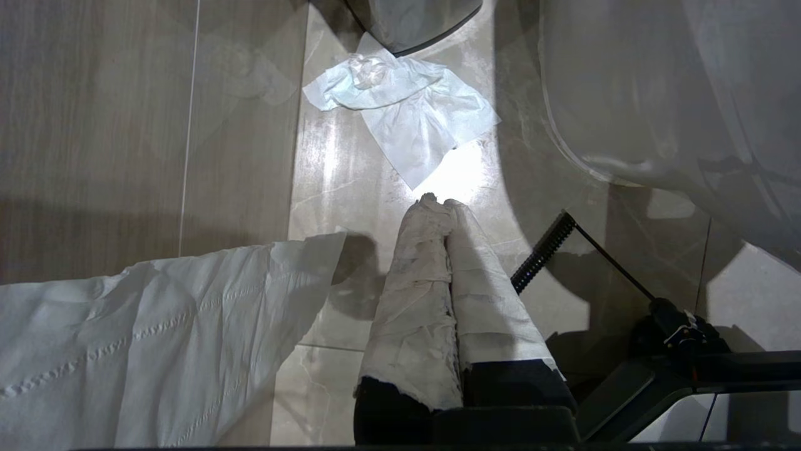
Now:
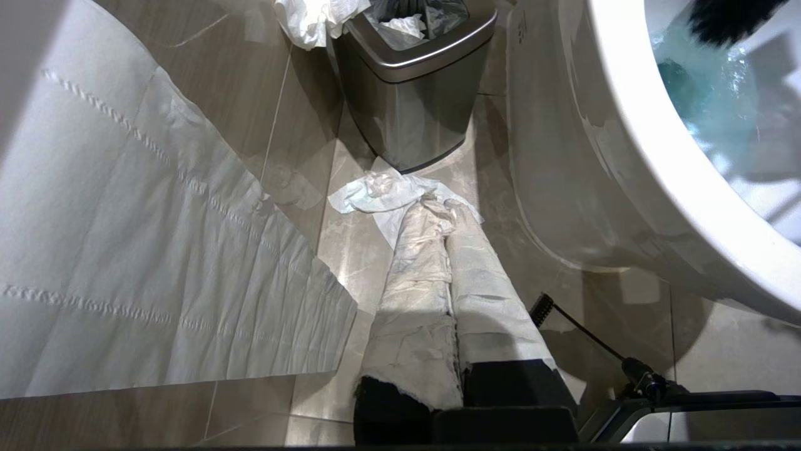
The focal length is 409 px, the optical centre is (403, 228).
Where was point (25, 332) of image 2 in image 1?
out of view
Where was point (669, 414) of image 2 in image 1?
[713, 397]
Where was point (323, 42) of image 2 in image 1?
out of view
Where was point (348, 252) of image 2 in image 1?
[333, 161]
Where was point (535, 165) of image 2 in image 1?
[577, 50]
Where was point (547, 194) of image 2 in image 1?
[588, 93]
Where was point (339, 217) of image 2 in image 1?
[319, 116]
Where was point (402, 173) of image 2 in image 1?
[397, 55]
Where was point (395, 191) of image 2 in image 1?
[388, 81]
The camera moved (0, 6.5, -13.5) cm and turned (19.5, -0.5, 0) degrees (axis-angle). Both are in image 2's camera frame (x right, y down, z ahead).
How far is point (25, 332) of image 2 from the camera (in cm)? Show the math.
In image 1: out of view, so can't triangulate
Depth by eye ≈ 10.1 cm
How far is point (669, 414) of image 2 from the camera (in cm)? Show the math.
In image 1: (713, 397)
Lens distortion: small
Without the rotation = (713, 397) rotated by (-19.5, 0.5, 0) degrees = (795, 598)
Shift in y = 598 - 414 = 184 px
Pixels from centre = 598 - 228 = 370 px
Depth = (focal length * move down - pixels from centre * move ahead) / shift = (409 * 6.5 - 370 * (-13.5)) / 184 = (2658.5 - (-4995)) / 184 = 7653.5 / 184 = 41.6 cm
